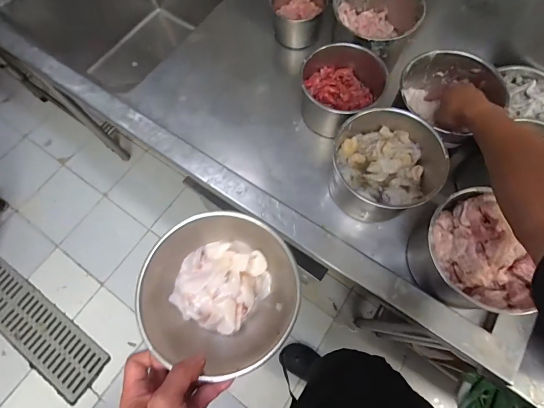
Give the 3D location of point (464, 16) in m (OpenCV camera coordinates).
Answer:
(0.425, -0.416, 0.665)

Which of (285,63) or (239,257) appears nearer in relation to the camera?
(239,257)

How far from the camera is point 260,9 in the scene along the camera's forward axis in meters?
0.805

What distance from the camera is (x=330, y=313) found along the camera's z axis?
4.209 feet

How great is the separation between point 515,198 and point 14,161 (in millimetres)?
1916

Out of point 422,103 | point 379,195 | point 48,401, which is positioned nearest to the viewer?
point 379,195

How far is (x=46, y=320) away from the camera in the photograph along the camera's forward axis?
4.305 ft

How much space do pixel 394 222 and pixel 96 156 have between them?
144.6 centimetres

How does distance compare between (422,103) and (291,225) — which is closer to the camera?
(291,225)

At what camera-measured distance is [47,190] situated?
1419 mm

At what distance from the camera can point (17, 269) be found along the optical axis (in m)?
1.379

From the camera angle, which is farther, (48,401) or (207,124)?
(48,401)

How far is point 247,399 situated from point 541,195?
48.44 inches

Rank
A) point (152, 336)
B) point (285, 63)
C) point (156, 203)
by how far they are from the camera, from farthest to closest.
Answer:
point (156, 203) → point (285, 63) → point (152, 336)

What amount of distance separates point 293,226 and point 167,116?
35.4 centimetres

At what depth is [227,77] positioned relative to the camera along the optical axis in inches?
26.26

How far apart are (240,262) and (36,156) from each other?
5.436 ft

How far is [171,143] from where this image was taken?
0.600m

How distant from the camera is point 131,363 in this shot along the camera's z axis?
302 millimetres

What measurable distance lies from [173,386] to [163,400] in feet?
0.039

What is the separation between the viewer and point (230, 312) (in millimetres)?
353

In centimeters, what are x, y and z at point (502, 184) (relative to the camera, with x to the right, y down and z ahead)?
(27.5, -2.4, 36.4)

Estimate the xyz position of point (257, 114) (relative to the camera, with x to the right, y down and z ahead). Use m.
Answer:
(-0.032, -0.192, 0.644)
